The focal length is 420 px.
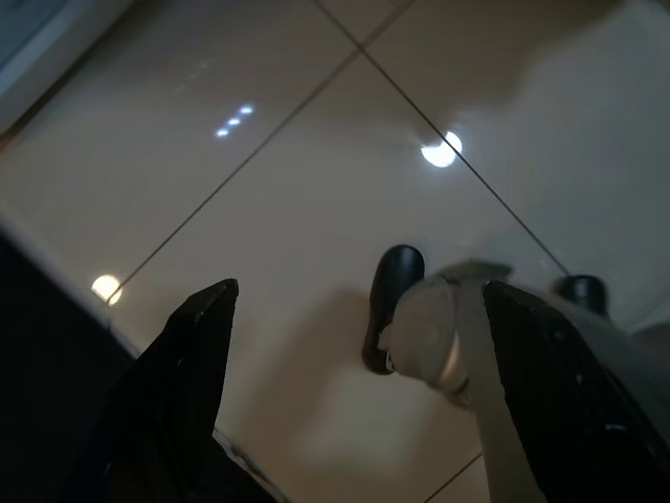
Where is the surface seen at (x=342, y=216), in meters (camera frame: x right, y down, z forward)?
(0.008, -0.053, 0.605)

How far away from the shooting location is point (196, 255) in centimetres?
61.2

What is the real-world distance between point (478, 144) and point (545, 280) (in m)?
0.219

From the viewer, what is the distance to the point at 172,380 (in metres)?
0.070

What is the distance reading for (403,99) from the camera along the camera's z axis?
58.8 cm

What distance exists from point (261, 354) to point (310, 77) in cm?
40.3

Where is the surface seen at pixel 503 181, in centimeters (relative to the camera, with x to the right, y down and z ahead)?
(23.5, -10.1, 59.2)

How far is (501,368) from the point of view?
10.1cm

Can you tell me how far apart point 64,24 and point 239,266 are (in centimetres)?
37.8

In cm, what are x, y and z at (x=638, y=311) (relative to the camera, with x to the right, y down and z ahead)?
(43.4, 8.4, 59.9)

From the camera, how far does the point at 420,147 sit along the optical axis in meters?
0.592

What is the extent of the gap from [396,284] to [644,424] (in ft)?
1.623

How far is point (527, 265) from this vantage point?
60.2 cm

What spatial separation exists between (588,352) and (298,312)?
550 millimetres

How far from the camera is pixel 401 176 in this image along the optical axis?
0.596m

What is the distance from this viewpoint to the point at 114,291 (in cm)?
59.2

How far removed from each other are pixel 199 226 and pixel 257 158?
13.1 centimetres

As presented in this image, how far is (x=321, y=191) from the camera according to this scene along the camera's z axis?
23.73 inches
